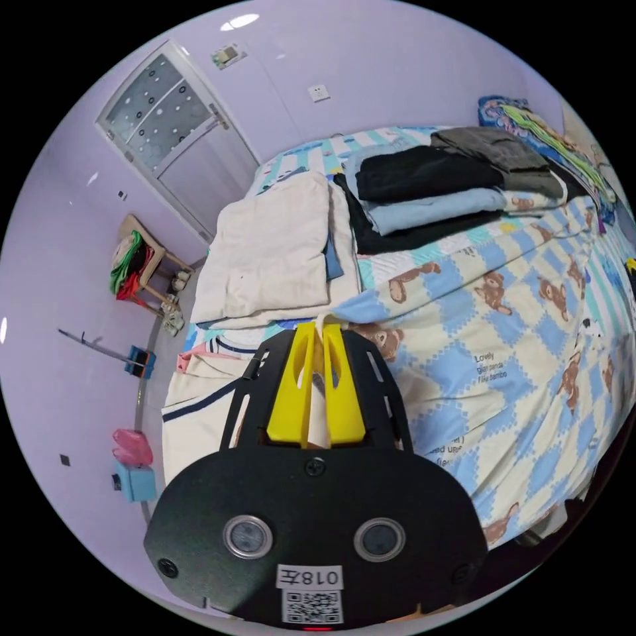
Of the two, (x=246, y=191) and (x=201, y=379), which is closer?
(x=201, y=379)

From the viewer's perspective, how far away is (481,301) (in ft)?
0.96

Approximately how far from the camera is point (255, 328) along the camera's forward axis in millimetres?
426

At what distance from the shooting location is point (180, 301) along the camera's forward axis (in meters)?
2.15

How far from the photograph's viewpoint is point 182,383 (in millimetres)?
341

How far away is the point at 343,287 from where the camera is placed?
366 mm

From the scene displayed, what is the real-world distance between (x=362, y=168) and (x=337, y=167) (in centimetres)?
39.8

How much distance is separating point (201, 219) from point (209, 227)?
15.1cm

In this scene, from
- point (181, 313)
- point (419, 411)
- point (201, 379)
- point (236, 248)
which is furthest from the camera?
point (181, 313)

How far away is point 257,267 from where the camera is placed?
1.289 feet

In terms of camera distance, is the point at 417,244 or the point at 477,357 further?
the point at 417,244

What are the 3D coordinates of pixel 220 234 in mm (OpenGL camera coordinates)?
(-344, 302, -533)

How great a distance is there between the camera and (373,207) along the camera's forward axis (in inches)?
15.78

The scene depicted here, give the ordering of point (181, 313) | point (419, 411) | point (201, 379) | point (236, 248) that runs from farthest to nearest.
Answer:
point (181, 313) → point (236, 248) → point (201, 379) → point (419, 411)

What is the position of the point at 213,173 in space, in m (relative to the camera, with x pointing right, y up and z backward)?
(-1.051, 1.455, -1.266)

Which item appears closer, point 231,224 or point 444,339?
point 444,339

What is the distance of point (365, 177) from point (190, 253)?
8.640 feet

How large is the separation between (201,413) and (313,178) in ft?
2.19

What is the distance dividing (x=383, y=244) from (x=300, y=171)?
0.38 m

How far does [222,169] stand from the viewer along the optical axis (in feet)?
4.09

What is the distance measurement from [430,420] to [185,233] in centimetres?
276.3

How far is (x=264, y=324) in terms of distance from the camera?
1.387 ft

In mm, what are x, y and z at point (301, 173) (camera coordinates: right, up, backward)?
(-61, 464, -465)
